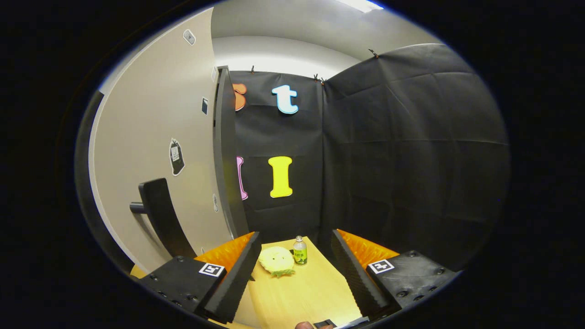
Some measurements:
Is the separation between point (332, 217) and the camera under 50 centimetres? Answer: No.
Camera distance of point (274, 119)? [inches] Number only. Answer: 37.1
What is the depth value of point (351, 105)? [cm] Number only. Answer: 82.1
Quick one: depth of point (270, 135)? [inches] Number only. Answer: 37.2
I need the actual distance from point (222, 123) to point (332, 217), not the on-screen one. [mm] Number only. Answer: 1019
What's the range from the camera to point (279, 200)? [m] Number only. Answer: 1.015
